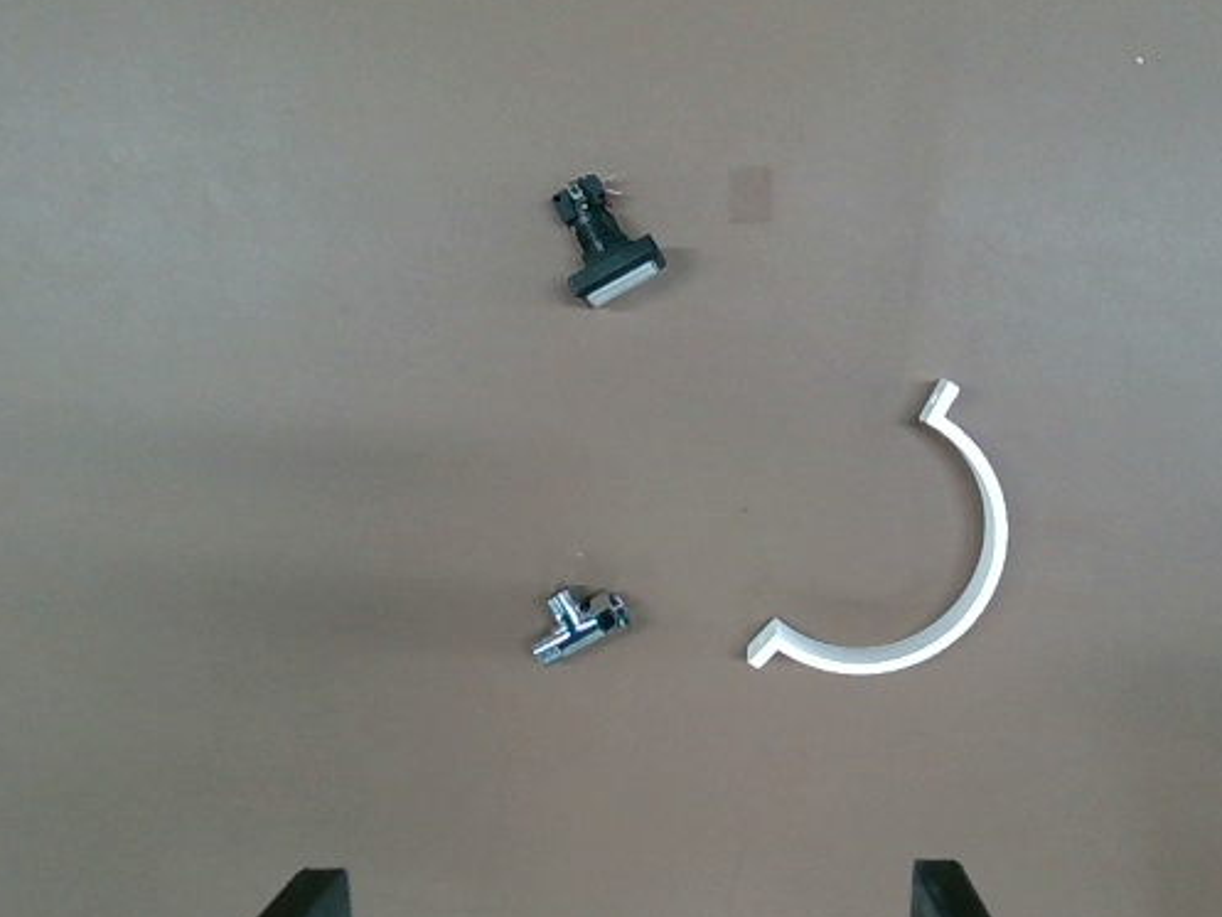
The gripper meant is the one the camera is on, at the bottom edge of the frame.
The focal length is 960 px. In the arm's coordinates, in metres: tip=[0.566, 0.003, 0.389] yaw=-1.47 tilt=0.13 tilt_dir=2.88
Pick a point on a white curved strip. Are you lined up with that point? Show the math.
White curved strip: at (778, 640)
Going straight down, the gripper lands at: (710, 491)
Offset right in the image ≈ 0.039 m
Offset up in the image ≈ -0.084 m
Image right, in the arm's axes = (cos(yaw), sin(yaw)) = (cos(-1.47), sin(-1.47)) = (0.101, -0.995)
Image up, in the arm's axes = (-sin(yaw), cos(yaw)) = (0.995, 0.101)
Move = offset right × image right + offset up × image up = 0.039 × (0.101, -0.995) + (-0.084) × (0.995, 0.101) = (-0.080, -0.047) m
Goal = tip + move = (0.566, 0.003) + (-0.080, -0.047) = (0.486, -0.044) m
Distance to move = √((-0.080)² + (-0.047)²) = 0.093 m
Lined up (within 0.02 m)? 0.093 ≥ 0.02, so no
